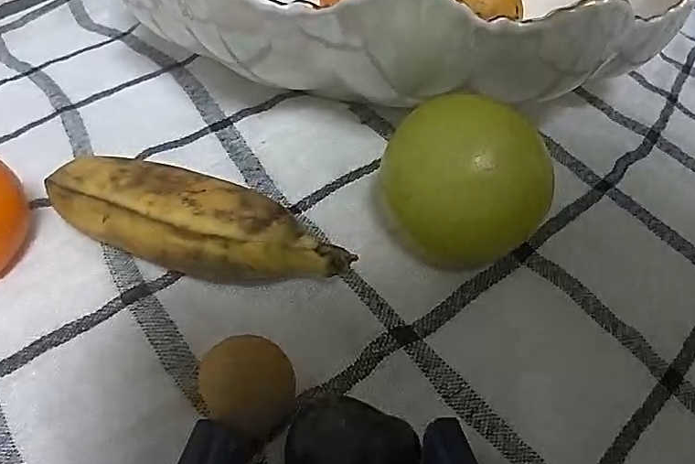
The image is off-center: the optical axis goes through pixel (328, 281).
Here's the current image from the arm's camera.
Query: Roughly where is the spotted banana relative to the camera, in cm? Use x right, y up, z backward for the axes and give x, y, z.
Result: (-3.5, 2.0, -14.5)
